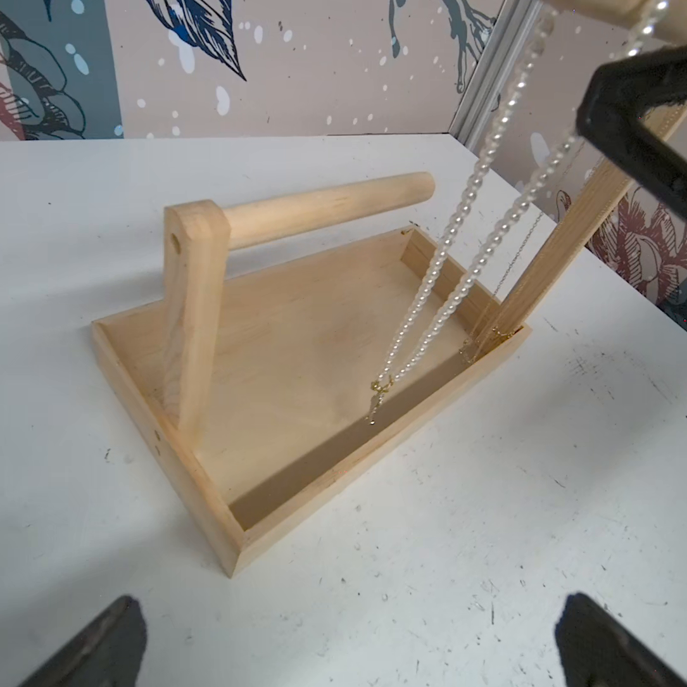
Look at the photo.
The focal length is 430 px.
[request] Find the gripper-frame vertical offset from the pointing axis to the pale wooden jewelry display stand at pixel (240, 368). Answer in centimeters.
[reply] For the arm to point straight at the pale wooden jewelry display stand at pixel (240, 368), its up/down shift in the tool frame is 4.4 cm down.
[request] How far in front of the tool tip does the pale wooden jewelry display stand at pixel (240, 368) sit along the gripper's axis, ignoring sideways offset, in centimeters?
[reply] Estimated 20.4 cm.
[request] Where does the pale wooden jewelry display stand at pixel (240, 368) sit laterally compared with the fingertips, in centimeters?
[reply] For the pale wooden jewelry display stand at pixel (240, 368): 7.6 cm left.
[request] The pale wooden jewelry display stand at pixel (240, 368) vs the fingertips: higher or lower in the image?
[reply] In the image, the pale wooden jewelry display stand at pixel (240, 368) appears higher than the fingertips.
